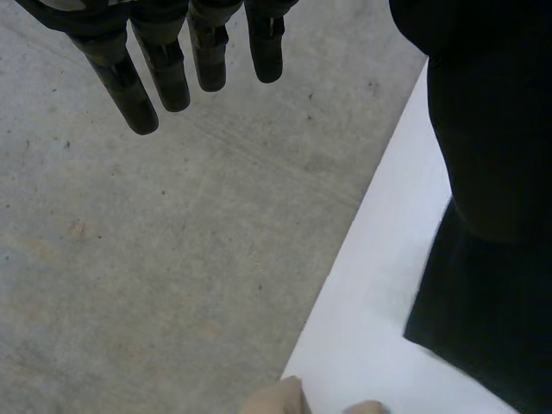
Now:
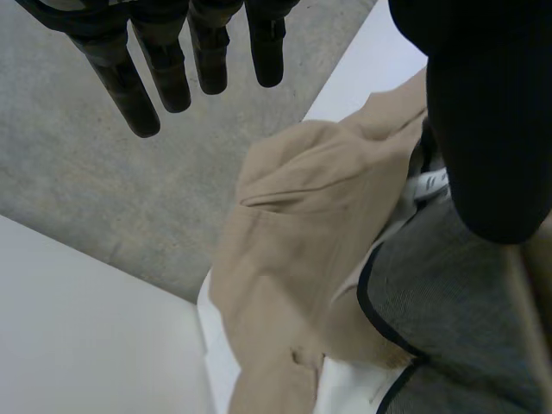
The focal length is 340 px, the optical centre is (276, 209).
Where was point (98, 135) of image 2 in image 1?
[131, 369]
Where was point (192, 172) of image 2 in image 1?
[211, 385]
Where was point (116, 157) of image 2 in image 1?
[146, 384]
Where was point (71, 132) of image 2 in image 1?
[110, 370]
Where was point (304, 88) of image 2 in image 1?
[305, 292]
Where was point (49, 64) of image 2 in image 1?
[93, 320]
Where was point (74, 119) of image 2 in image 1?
[112, 359]
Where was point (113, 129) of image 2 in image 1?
[143, 361]
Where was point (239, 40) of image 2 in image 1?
[240, 266]
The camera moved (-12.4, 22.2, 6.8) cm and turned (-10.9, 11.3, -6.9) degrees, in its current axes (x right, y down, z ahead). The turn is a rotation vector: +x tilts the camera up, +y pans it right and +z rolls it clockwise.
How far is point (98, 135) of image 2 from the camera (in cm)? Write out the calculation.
Same point in image 1: (131, 369)
Lens distortion: small
With the camera's turn undone = (131, 369) rotated by (10.9, -11.3, 6.9) degrees = (41, 286)
Disparity in y = 286 − 135 = 151 px
Pixels from centre = 286 − 209 = 77 px
Depth = (focal length × move down − pixels from centre × move ahead) / disparity = (340 × 22.2 − 77 × 6.8) / 151 = (7548 − 523.6) / 151 = 7024.4 / 151 = 46.5 cm
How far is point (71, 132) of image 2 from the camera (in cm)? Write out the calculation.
Same point in image 1: (110, 370)
Lens distortion: small
With the camera's turn undone = (110, 370) rotated by (10.9, -11.3, 6.9) degrees = (16, 286)
Disparity in y = 286 − 132 = 154 px
Pixels from centre = 286 − 209 = 77 px
Depth = (focal length × move down − pixels from centre × move ahead) / disparity = (340 × 22.2 − 77 × 6.8) / 154 = (7548 − 523.6) / 154 = 7024.4 / 154 = 45.6 cm
